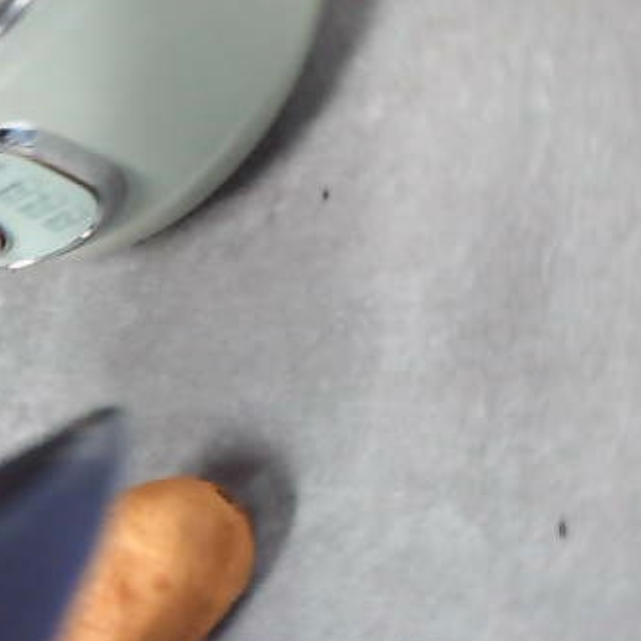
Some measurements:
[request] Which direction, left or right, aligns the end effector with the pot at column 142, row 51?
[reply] With respect to the fingers, the pot at column 142, row 51 is located on the left.
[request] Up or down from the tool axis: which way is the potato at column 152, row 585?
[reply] For pointing at the potato at column 152, row 585, the required vertical shift in the gripper frame is down.
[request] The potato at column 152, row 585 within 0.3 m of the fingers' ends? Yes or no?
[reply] Yes.
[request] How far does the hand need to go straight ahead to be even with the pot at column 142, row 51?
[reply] The approach depth from the fingertips to the pot at column 142, row 51 is about 0.198 m.
